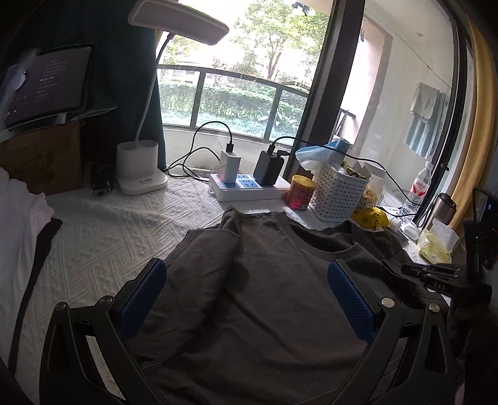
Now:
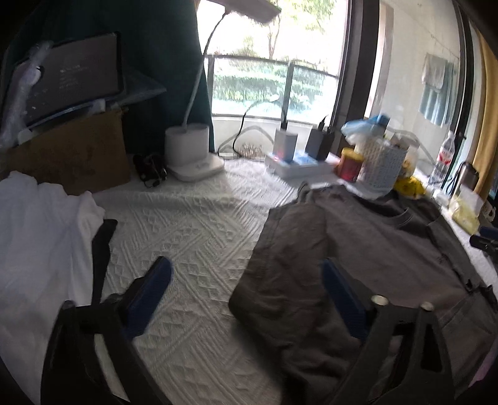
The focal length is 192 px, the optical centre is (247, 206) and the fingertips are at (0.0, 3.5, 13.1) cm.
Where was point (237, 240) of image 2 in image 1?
[147, 256]
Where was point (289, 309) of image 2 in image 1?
[163, 328]
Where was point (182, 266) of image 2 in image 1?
[96, 269]
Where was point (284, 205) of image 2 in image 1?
[204, 228]
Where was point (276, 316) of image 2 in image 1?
[149, 330]
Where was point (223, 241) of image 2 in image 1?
[135, 254]
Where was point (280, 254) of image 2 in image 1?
[172, 276]
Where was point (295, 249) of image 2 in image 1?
[187, 273]
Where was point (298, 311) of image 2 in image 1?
[171, 332]
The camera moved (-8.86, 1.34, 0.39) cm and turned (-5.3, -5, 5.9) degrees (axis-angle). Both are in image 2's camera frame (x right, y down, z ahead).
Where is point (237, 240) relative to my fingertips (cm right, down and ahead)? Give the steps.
Match in image 1: (147, 256)
Lens distortion: too large to triangulate
Depth ~ 22.0 cm
Right of the camera = (x - centre x) * depth / focal length = (237 - 247) * 22.0 / 192 = -1.1 cm
Down from the camera = (y - centre y) * depth / focal length = (240 - 206) * 22.0 / 192 = 3.9 cm
From the fingertips = (right, down, depth) - fingertips = (-1.1, 3.9, 22.0) - (0.0, 3.5, 13.1) = (-1.1, 0.4, 8.9) cm
Between the fingers? no
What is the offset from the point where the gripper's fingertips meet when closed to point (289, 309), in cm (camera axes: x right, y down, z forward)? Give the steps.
Match in image 1: (163, 328)
Lens distortion: too large to triangulate
Depth ~ 15.0 cm
Right of the camera ~ 3.7 cm
Down from the camera ~ 9.2 cm
From the fingertips = (right, down, depth) - fingertips = (3.7, 9.2, 15.0) - (0.0, 3.5, 13.1) = (3.7, 5.7, 1.9) cm
Between the fingers? no
